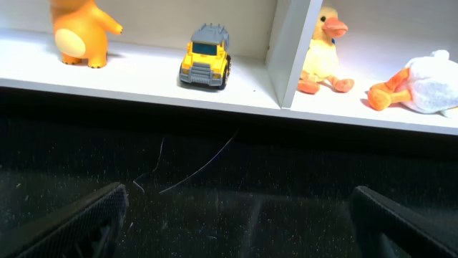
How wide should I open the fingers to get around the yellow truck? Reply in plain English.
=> About 6.0 cm, judging by the image.
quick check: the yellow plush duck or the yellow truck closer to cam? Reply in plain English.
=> The yellow truck is closer.
